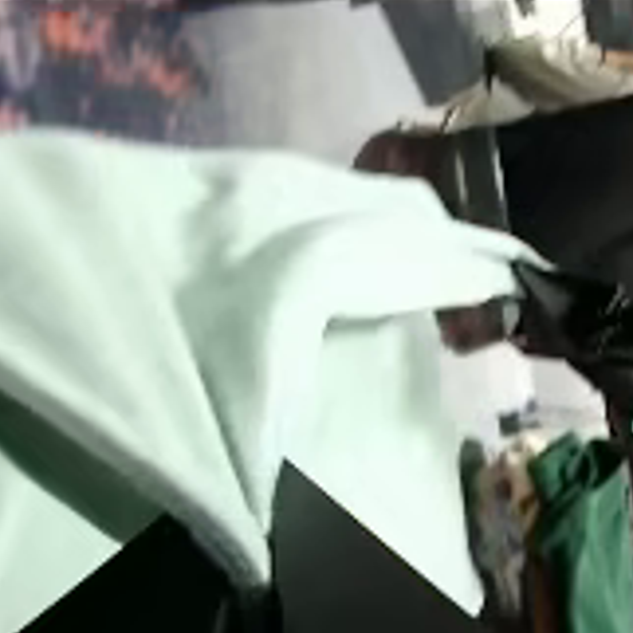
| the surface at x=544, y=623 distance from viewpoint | 35.6 in. |
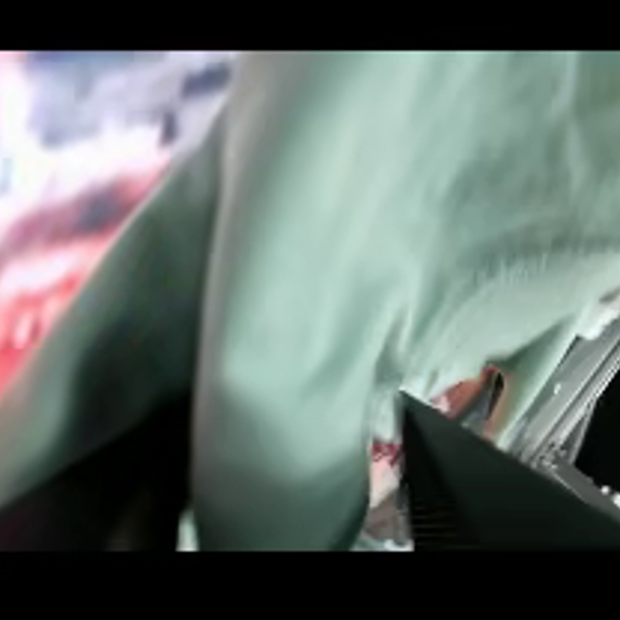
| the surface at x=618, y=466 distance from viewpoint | 29.2 in. |
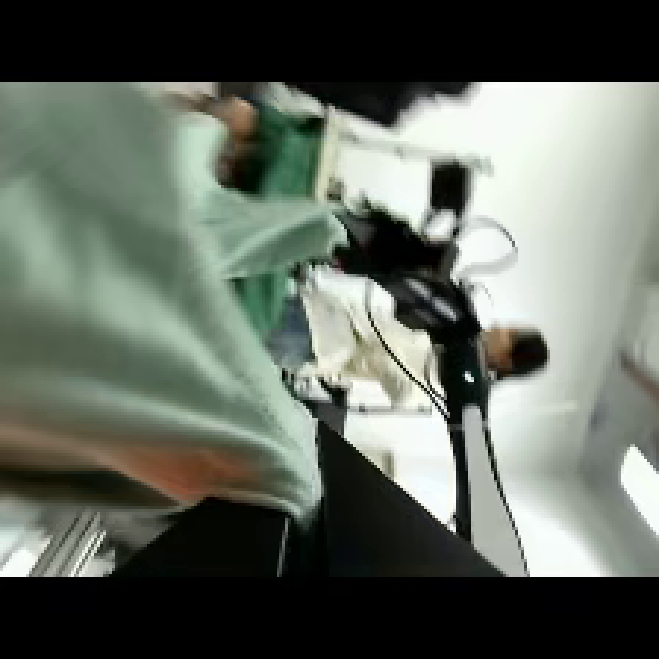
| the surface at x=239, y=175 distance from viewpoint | 32.5 in. |
